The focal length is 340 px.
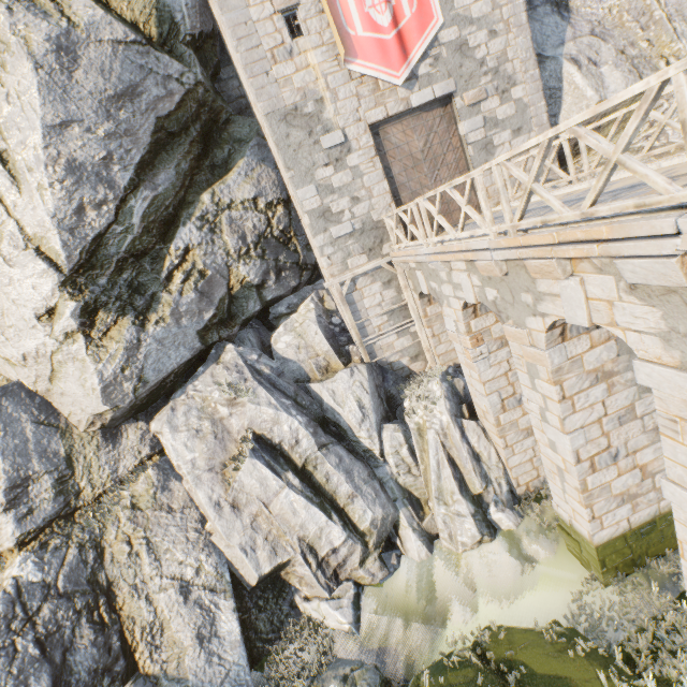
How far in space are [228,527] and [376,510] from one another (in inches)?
175

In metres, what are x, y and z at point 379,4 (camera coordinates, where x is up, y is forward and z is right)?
(9.91, 10.05, 1.05)

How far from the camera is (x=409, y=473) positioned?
36.9 ft

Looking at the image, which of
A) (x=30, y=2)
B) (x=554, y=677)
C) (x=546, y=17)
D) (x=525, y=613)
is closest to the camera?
(x=554, y=677)

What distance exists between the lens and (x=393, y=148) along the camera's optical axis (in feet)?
37.4

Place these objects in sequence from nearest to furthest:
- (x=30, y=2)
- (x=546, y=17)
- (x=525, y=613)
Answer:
(x=525, y=613)
(x=30, y=2)
(x=546, y=17)

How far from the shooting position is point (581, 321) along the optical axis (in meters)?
4.97

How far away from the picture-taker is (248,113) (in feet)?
42.5

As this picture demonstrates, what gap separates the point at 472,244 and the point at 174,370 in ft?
32.5

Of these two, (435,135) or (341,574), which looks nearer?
(341,574)

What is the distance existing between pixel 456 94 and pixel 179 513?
52.8ft

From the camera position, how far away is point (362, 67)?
34.2 ft

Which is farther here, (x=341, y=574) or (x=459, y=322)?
(x=341, y=574)

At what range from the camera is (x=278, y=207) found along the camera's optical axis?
12.5 m

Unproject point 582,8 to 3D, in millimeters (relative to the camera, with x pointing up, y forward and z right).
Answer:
(12077, 12367, 8599)

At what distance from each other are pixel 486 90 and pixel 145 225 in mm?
11853

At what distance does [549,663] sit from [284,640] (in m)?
6.82

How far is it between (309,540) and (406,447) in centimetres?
408

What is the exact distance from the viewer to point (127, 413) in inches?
454

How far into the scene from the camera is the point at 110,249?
10336mm

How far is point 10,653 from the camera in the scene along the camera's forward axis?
28.3 ft

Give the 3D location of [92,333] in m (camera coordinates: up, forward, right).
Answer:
(0.31, 10.37, -7.56)

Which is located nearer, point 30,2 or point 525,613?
point 525,613
